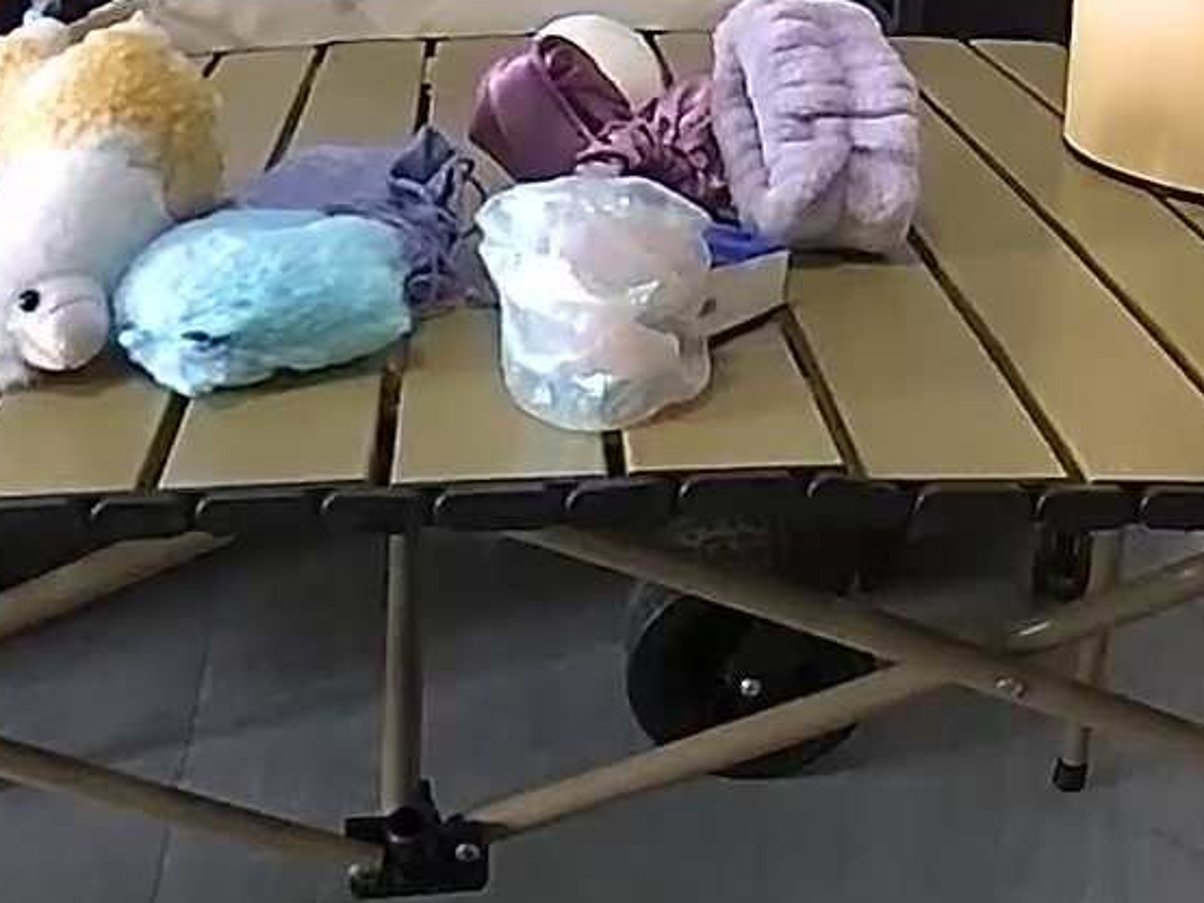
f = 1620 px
**If the camera panned left, would the soft toys's distance from the centre of the view grow? Answer in JSON.**
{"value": "no"}

**Is the soft toys lost if only the right half of the frame is kept? Answer in JSON.**
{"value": "yes"}

